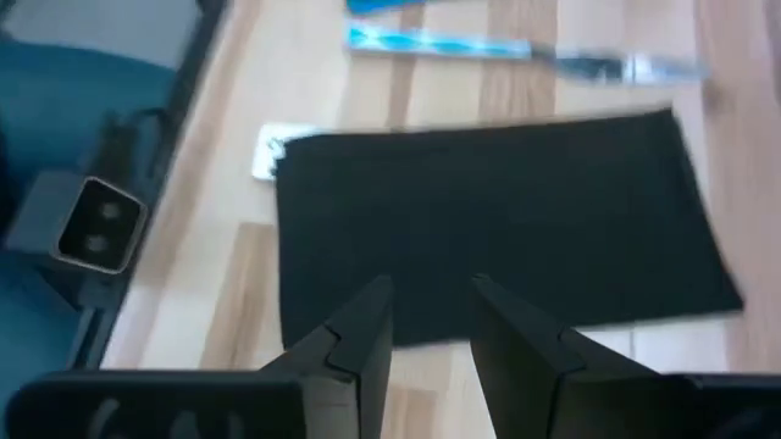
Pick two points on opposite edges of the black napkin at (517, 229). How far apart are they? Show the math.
Actual size ≈ 23.1 cm
Edges: (281, 246), (704, 216)
Apparent size = √((704 - 281)² + (246 - 216)²) = 424 px
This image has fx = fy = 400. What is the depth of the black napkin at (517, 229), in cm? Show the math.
Depth = focal length · actual size / apparent size = 400 · 23.1 / 424 = 21.8 cm
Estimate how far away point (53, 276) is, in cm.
20.1
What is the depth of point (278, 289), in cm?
21.3
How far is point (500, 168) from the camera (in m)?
0.227
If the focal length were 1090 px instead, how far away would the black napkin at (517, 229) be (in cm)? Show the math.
Depth = focal length · actual size / apparent size = 1090 · 23.1 / 424 = 59.4 cm
